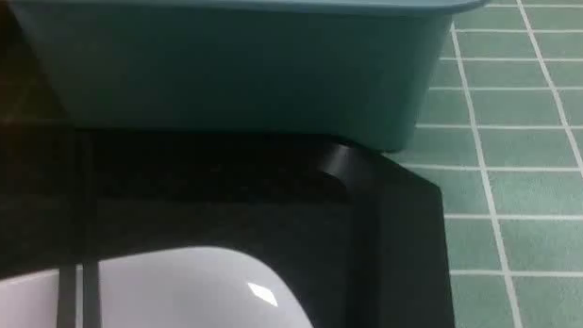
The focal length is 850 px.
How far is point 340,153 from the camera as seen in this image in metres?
0.392

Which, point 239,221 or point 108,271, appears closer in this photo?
point 108,271

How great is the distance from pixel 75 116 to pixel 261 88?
0.095 m

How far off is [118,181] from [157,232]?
0.044 m

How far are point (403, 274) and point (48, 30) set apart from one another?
18.7cm

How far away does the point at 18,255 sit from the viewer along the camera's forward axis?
14.07 inches

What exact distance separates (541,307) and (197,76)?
0.181 meters

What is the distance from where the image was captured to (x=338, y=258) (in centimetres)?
34.9

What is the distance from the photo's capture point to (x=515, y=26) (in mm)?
541

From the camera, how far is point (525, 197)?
1.267 feet

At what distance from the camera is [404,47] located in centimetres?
36.8

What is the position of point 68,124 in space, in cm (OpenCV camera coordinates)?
(-10.7, -1.8, 43.1)

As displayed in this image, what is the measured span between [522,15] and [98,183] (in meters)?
0.302

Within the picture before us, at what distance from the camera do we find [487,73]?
492 mm

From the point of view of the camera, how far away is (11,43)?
0.521m

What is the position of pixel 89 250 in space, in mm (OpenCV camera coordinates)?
(-82, 36, 357)

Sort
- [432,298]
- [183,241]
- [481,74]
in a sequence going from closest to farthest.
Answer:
[432,298]
[183,241]
[481,74]

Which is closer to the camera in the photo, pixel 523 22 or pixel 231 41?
pixel 231 41

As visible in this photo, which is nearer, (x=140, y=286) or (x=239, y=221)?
(x=140, y=286)

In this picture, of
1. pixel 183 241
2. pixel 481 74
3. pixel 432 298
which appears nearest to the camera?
pixel 432 298

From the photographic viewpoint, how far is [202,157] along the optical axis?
405 millimetres

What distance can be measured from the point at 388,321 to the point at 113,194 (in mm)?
162

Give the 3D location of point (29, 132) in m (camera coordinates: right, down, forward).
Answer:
(-0.122, -0.014, 0.420)
